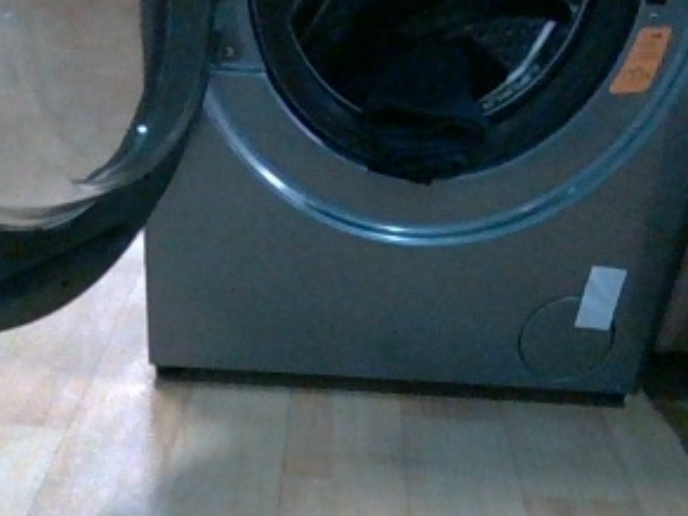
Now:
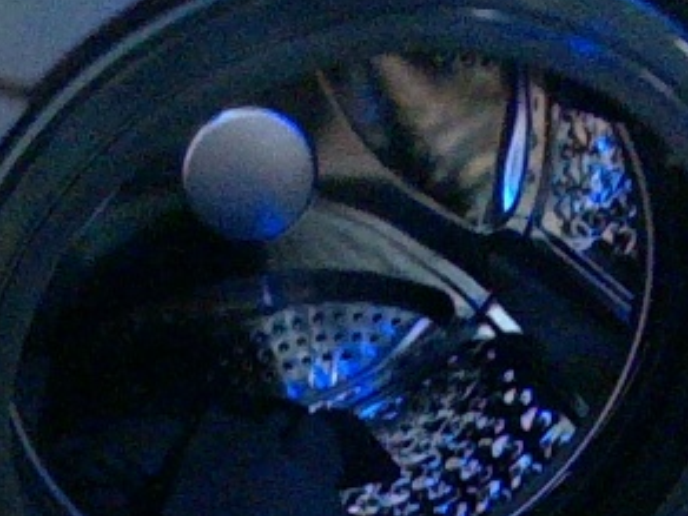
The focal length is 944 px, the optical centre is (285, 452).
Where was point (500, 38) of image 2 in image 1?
out of view
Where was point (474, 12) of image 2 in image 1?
out of view
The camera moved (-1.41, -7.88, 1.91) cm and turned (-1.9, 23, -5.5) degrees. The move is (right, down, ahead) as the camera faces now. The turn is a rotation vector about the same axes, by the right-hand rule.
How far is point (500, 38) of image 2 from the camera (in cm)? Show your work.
Same point in image 1: out of view, so can't triangulate
Depth by eye: about 29.6 cm
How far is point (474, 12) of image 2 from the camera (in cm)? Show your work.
Same point in image 1: out of view, so can't triangulate
Depth by eye: about 28.9 cm
